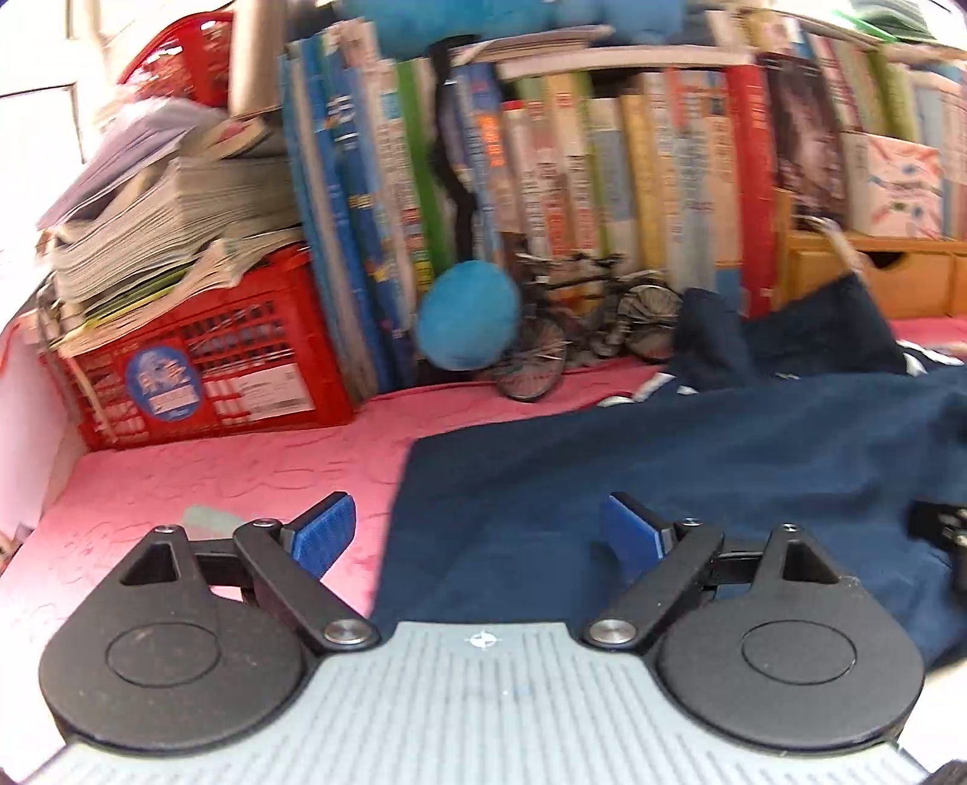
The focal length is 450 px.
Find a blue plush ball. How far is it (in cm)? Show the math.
Location: (468, 317)
Edge pixels: (434, 365), (504, 271)
Size in pixels = √((504 − 434)² + (365 − 271)²) = 117 px
Real size ≈ 8.0 cm
Distance = focal length × real size / size in pixels = 450 × 8.0 / 117 = 30.8 cm
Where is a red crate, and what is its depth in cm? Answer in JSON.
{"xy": [243, 358], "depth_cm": 32.6}
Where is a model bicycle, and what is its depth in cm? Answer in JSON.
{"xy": [633, 314], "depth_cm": 33.0}
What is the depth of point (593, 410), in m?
0.226
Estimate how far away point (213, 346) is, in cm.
32.3
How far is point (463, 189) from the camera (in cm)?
28.4
